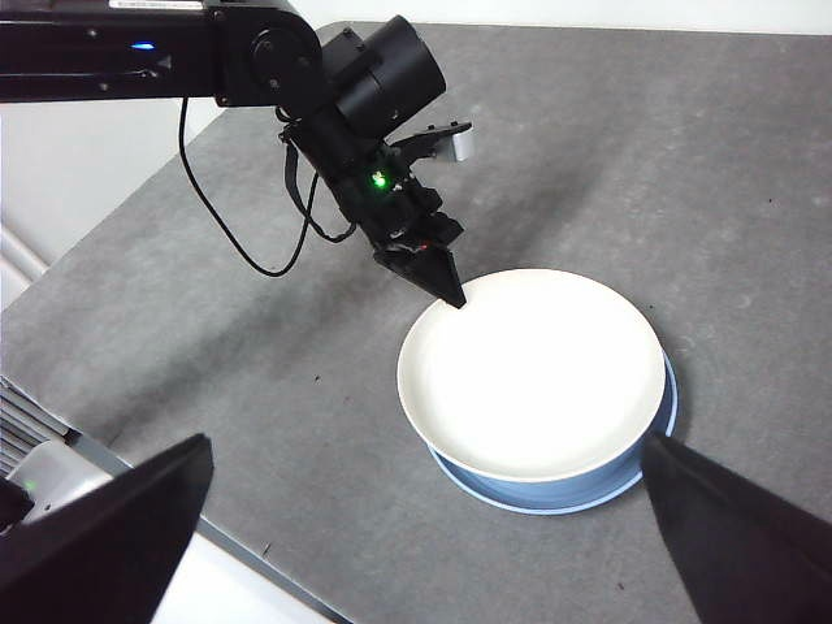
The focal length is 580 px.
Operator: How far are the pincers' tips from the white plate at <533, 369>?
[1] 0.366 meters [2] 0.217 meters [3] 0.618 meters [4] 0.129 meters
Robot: [1]
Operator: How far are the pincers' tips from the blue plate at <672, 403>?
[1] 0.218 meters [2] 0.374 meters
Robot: [2]
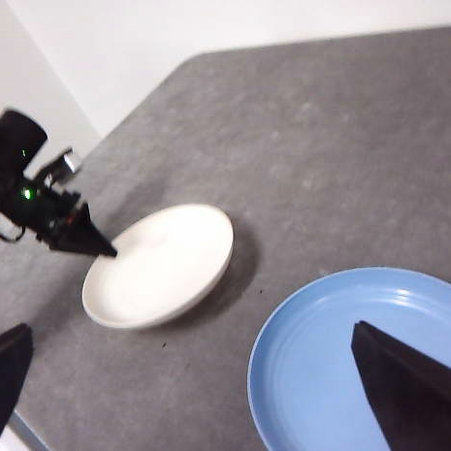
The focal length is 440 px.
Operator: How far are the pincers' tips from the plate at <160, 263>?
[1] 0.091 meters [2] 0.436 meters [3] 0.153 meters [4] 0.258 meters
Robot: [2]
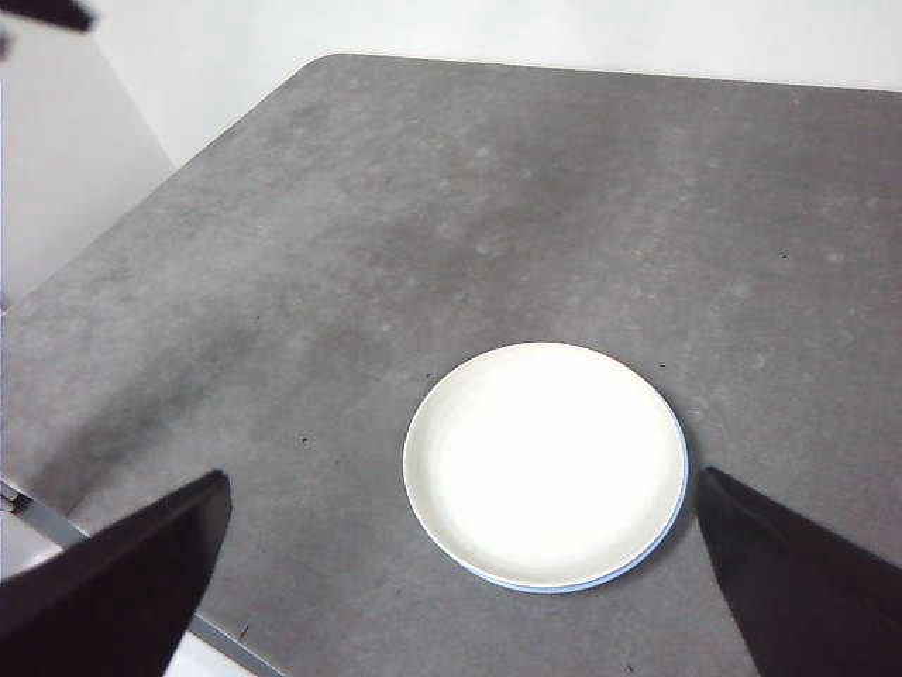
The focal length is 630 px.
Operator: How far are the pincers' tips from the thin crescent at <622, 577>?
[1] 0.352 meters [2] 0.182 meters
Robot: [1]
